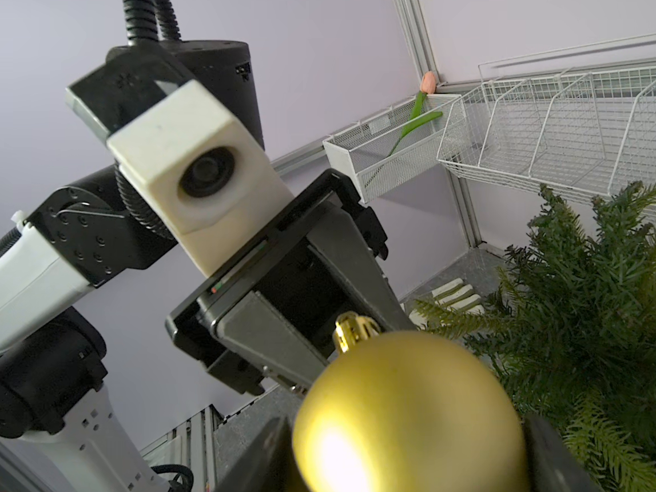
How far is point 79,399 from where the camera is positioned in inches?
17.51

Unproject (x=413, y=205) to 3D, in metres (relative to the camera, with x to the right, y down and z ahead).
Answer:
(0.215, -0.095, 0.920)

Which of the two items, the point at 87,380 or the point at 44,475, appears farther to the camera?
the point at 44,475

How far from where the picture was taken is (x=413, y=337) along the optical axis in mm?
88

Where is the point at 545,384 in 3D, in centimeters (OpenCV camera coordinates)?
(15.8, 9.4, 25.8)

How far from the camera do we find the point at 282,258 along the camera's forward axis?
0.160 m

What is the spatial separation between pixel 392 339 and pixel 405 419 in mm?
18

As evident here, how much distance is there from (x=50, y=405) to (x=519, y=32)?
0.732m

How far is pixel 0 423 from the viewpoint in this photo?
15.79 inches

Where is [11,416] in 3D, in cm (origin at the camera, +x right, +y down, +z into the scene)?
(-26.5, 13.5, 39.7)

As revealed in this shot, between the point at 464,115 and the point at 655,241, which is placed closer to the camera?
the point at 655,241

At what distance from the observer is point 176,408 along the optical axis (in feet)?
2.914

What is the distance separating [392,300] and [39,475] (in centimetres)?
95.4

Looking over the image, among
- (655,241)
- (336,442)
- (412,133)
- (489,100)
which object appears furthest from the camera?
(412,133)

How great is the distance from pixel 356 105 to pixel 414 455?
32.57 inches

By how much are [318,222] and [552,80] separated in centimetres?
54.3

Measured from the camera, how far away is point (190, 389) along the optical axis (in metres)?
0.884

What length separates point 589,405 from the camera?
0.240 m

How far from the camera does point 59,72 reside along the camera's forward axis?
2.294ft

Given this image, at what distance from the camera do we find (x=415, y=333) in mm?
90

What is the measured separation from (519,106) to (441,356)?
0.667m

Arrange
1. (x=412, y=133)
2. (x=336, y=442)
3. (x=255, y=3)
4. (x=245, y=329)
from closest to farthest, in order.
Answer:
(x=336, y=442) < (x=245, y=329) < (x=255, y=3) < (x=412, y=133)

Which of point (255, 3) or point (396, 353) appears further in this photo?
point (255, 3)
